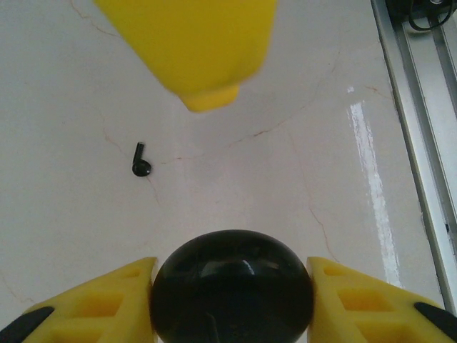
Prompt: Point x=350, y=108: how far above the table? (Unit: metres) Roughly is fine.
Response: 0.00 m

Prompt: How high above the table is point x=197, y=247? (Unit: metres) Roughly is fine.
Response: 0.17 m

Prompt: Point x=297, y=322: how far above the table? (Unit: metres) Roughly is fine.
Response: 0.16 m

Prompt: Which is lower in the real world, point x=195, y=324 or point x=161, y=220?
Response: point x=161, y=220

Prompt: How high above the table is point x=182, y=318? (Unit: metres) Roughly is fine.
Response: 0.17 m

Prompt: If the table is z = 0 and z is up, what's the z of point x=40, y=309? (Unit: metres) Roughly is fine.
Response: 0.19 m

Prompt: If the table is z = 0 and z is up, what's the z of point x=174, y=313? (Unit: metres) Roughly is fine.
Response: 0.17 m

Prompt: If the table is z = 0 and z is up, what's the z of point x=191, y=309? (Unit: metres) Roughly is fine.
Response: 0.17 m

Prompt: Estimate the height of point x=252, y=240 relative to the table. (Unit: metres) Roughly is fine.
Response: 0.16 m

